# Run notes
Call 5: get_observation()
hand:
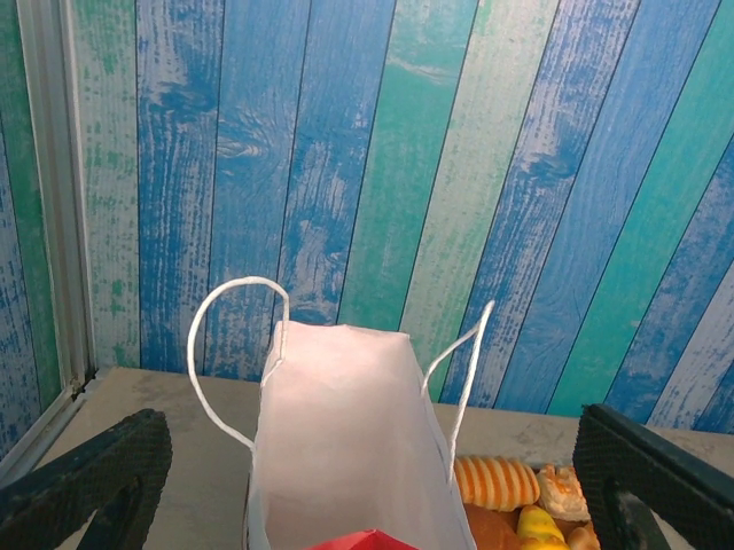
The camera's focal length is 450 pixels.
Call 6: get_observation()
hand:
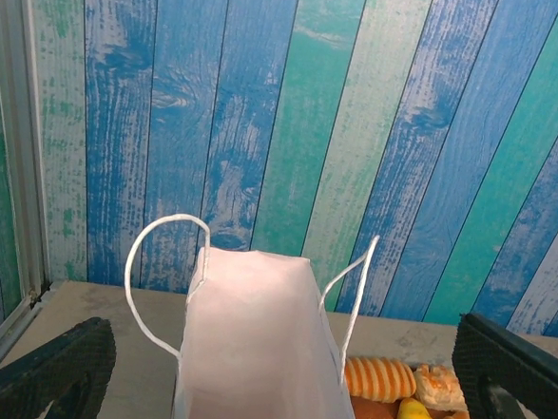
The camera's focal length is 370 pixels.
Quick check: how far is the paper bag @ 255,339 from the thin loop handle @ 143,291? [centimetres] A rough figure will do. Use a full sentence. The direct distance between the paper bag @ 255,339 and the thin loop handle @ 143,291 works out to 33 cm.
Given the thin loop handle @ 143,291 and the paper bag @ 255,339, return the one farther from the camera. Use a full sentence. Of the thin loop handle @ 143,291 and the paper bag @ 255,339, the one sitting further away is the thin loop handle.
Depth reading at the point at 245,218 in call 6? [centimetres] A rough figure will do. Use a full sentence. The estimated depth of the point at 245,218 in call 6 from the camera is 65 cm.
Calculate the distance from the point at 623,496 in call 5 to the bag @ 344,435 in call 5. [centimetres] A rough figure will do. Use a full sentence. The real-world distance between the point at 623,496 in call 5 and the bag @ 344,435 in call 5 is approximately 37 cm.
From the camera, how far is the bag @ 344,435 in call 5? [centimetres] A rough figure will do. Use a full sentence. Along the camera's viewing axis, the bag @ 344,435 in call 5 is 42 cm out.
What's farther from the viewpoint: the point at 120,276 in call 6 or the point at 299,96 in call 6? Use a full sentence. Depth comparison of the point at 120,276 in call 6 and the point at 299,96 in call 6: the farther is the point at 120,276 in call 6.
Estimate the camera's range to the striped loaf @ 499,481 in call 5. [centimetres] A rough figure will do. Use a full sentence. The camera is separated from the striped loaf @ 499,481 in call 5 by 54 cm.
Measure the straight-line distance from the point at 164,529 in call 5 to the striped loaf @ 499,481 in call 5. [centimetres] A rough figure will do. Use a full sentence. Going straight from the point at 164,529 in call 5 to the striped loaf @ 499,481 in call 5 covers 38 cm.
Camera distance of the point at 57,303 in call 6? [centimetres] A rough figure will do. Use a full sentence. From the lens, the point at 57,303 in call 6 is about 61 cm away.
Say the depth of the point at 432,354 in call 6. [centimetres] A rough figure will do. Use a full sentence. The distance between the lens and the point at 432,354 in call 6 is 67 cm.
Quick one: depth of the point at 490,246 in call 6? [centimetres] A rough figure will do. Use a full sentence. The point at 490,246 in call 6 lies at roughly 70 cm from the camera.
